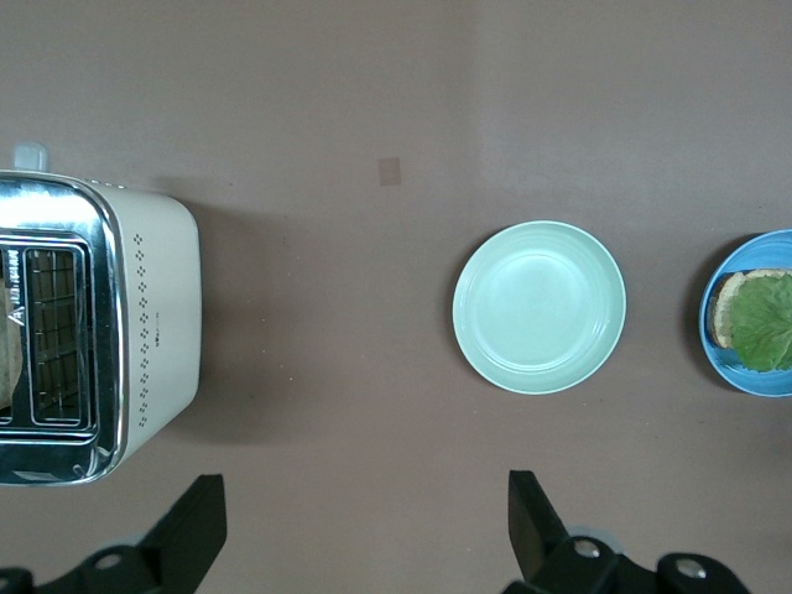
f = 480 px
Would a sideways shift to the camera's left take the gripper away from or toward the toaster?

Toward.

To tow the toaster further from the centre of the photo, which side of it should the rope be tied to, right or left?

Left.

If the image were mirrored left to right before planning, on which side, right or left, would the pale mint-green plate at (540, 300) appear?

Left.

